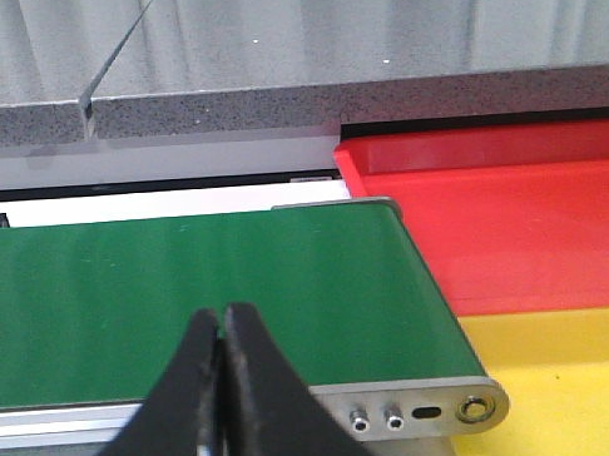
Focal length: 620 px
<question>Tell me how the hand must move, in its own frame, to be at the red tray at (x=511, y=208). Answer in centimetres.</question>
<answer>Right: 22.9 cm; down: 11.9 cm; forward: 36.1 cm.</answer>
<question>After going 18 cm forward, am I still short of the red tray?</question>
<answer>Yes.</answer>
